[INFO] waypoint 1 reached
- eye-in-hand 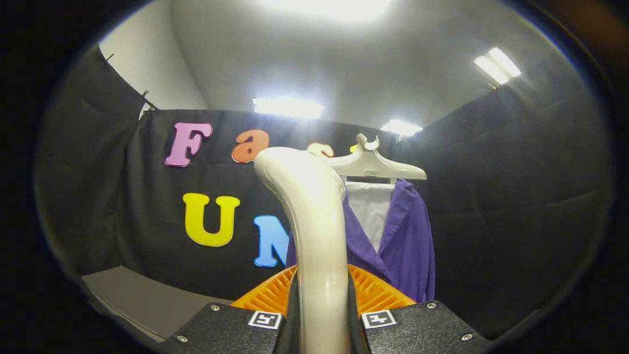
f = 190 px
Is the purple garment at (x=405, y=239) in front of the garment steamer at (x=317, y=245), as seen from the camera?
no
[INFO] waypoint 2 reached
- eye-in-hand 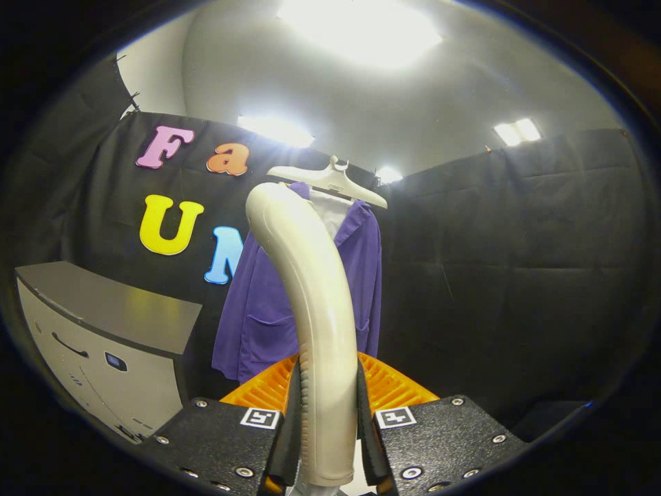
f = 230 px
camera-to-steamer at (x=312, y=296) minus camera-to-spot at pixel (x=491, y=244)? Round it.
-23 inches
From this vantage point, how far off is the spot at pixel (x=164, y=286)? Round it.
32 inches
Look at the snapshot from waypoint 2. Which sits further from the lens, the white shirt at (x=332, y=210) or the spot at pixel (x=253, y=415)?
the white shirt at (x=332, y=210)
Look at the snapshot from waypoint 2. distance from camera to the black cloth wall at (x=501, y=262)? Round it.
25 inches
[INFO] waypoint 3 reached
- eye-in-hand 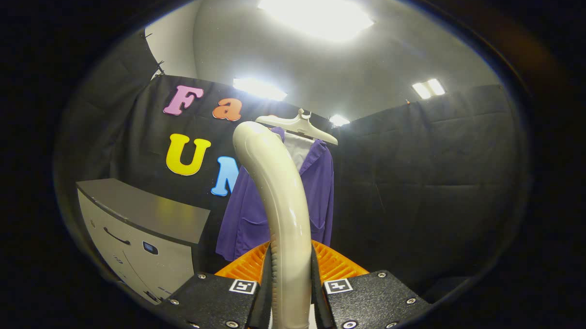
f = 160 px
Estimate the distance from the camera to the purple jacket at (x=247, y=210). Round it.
19 inches
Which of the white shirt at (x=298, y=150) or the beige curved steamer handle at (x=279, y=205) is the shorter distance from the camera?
the beige curved steamer handle
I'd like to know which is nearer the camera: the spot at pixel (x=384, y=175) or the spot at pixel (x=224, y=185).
the spot at pixel (x=384, y=175)
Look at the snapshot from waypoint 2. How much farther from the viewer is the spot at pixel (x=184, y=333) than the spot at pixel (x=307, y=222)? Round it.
8 inches
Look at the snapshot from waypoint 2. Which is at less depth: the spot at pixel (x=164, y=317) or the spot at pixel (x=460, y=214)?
the spot at pixel (x=164, y=317)
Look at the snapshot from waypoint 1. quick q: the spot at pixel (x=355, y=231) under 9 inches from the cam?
no
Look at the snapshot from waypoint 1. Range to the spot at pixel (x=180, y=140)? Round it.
35 inches
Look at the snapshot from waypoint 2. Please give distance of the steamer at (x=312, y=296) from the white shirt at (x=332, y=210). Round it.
21 inches
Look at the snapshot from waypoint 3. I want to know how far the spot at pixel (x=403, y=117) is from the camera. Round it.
32 inches
